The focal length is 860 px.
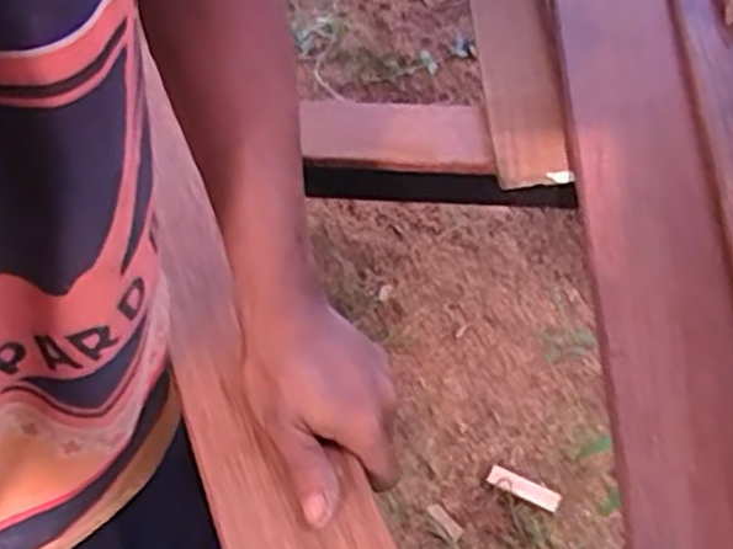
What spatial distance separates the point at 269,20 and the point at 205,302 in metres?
0.192

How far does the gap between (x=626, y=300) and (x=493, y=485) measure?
83.8 centimetres

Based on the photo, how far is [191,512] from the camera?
111.9 cm

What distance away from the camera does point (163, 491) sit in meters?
1.111

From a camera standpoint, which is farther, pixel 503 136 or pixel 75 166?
pixel 503 136

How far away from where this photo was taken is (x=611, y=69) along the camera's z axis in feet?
2.079

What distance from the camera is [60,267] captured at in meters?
0.384

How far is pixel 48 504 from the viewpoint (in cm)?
53.2

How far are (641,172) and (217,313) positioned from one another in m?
0.293

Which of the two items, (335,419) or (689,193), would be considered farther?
(689,193)

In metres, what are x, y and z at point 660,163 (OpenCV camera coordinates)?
(0.195, -0.074, 0.576)

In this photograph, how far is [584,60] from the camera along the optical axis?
2.116 ft

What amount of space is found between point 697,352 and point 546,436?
872mm

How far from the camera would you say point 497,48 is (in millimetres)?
714

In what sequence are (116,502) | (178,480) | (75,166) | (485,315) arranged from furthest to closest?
(485,315), (178,480), (116,502), (75,166)

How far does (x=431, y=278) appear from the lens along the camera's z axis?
152.5 centimetres

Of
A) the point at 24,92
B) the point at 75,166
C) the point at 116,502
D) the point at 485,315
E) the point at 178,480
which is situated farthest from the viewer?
the point at 485,315

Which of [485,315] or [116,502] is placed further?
[485,315]

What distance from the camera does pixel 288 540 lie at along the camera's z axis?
47.3 centimetres

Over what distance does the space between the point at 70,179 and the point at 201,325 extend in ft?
0.738

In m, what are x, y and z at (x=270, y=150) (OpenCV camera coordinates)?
(-0.055, -0.071, 0.494)

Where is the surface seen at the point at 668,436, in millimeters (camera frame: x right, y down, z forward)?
(159, 85, 458)

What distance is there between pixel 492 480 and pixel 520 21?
76.6 centimetres
